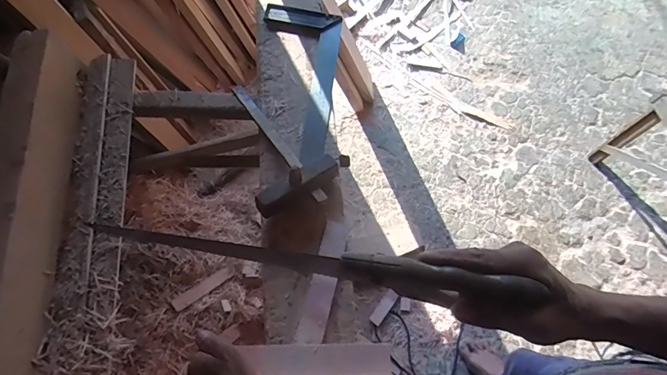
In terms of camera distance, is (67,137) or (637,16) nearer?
(67,137)

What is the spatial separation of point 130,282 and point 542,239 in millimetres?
1319

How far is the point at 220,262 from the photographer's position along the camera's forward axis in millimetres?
1202

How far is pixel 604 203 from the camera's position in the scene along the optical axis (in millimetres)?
1451

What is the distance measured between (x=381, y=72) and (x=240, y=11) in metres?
0.58

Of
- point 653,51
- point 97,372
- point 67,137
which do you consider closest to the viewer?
point 97,372

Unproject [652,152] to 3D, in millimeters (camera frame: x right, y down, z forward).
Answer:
(1220, -134, 1522)

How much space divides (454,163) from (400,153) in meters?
0.21

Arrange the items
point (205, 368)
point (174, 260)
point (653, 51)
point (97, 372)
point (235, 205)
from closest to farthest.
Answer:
point (205, 368) → point (97, 372) → point (174, 260) → point (235, 205) → point (653, 51)

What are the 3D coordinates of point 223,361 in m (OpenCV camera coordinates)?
(-0.131, 0.208, 0.474)

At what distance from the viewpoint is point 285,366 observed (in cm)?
53.3

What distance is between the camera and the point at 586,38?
5.749 feet

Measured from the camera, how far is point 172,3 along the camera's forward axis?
114.3 centimetres

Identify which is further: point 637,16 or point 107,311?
point 637,16

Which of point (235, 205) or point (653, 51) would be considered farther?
point (653, 51)

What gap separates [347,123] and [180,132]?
1.969 feet

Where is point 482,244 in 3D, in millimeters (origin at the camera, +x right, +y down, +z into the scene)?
(523, 199, 1392)

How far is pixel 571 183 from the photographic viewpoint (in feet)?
4.85

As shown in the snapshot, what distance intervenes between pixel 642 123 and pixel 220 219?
1.38 metres

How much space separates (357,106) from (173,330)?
3.151 ft

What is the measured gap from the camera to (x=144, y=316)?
1.01 meters

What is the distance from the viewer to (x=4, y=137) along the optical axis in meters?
0.66

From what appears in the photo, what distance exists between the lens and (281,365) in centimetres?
53.2
